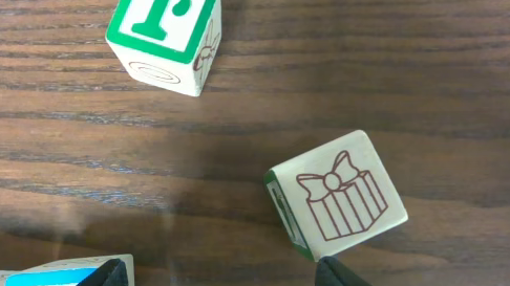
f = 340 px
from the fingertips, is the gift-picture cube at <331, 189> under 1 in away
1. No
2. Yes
1

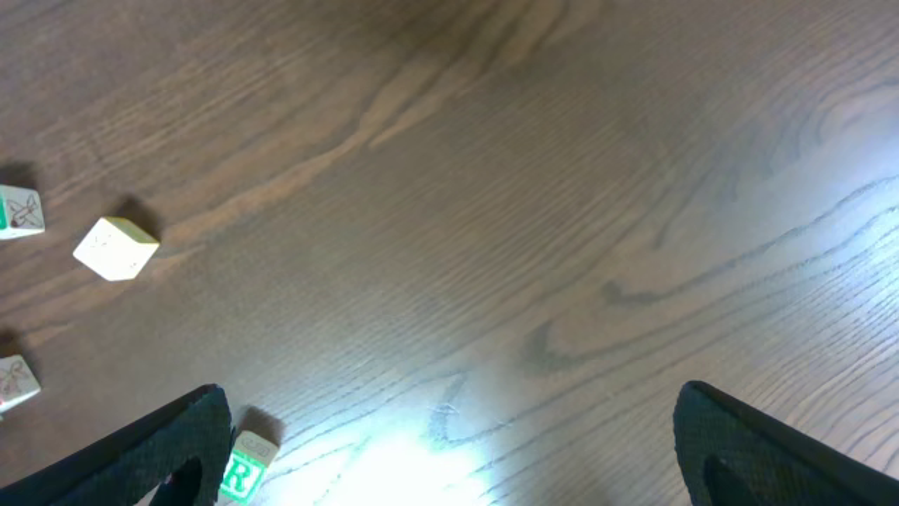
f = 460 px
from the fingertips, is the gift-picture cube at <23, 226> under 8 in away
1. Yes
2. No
2

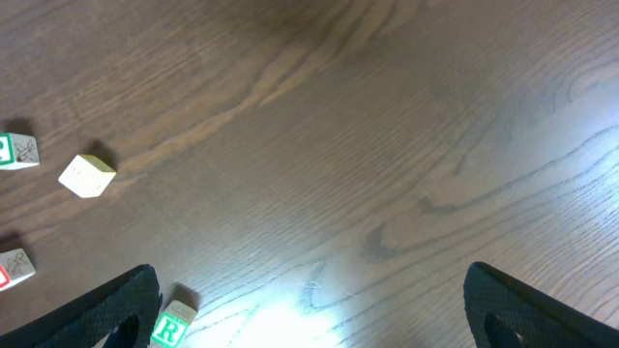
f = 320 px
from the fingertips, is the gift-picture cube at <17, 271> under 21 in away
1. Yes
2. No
1

